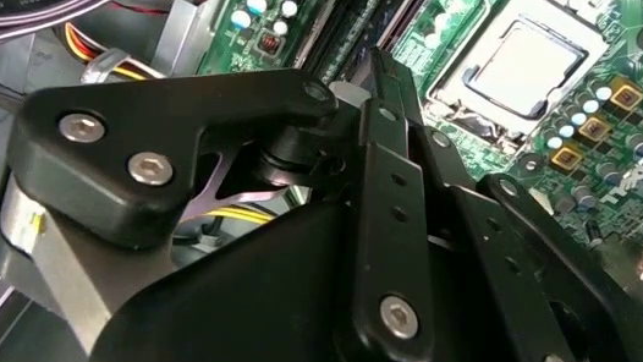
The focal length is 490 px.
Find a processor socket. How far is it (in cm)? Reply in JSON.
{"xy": [526, 55], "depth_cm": 19.6}
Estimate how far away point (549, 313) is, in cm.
7.7
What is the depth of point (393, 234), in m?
0.077
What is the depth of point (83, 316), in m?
0.065
